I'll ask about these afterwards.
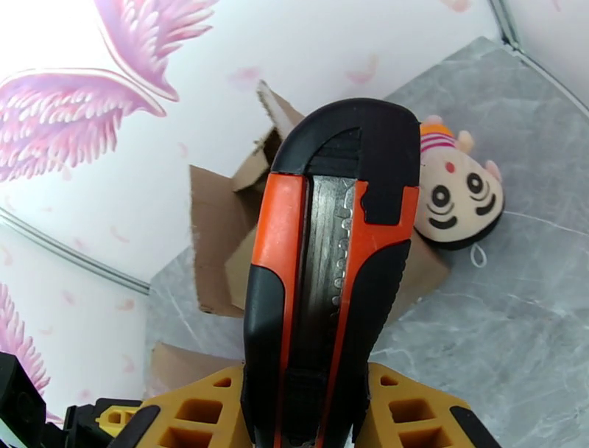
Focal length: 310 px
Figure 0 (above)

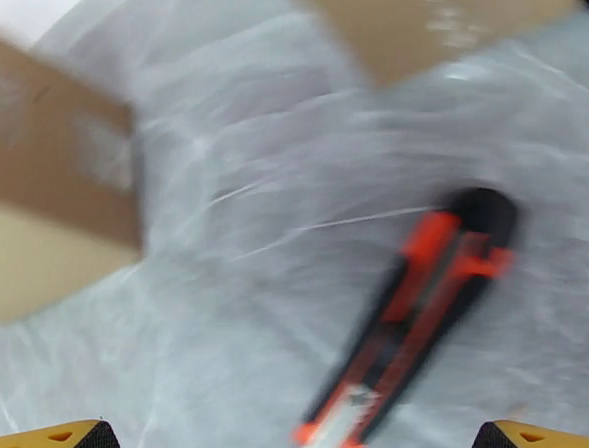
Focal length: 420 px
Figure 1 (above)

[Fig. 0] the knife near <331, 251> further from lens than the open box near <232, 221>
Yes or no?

no

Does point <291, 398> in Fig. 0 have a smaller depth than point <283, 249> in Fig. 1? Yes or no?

yes

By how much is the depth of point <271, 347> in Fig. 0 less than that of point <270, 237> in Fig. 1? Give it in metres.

0.151

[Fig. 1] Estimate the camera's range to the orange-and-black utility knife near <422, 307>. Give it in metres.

0.165

